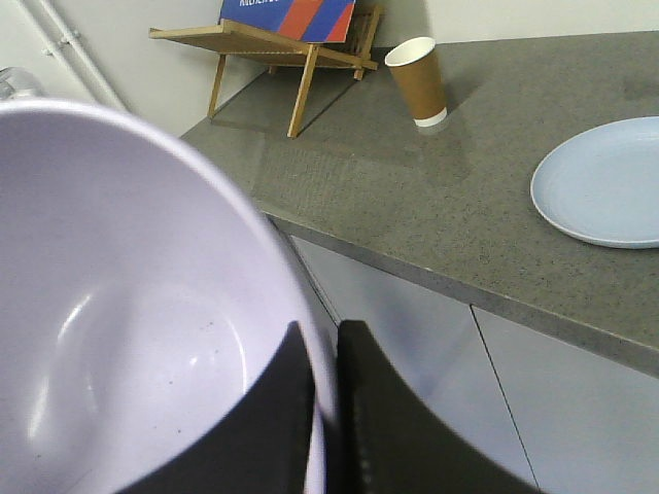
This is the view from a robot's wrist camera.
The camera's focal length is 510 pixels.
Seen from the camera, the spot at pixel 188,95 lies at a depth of 1418 mm.
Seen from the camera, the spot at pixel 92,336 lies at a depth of 169 mm.
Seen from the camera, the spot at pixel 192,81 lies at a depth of 1412 mm.
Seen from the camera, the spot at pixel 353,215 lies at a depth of 802 mm.
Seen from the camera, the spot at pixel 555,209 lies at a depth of 615 mm.
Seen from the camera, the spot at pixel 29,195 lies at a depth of 152 mm.
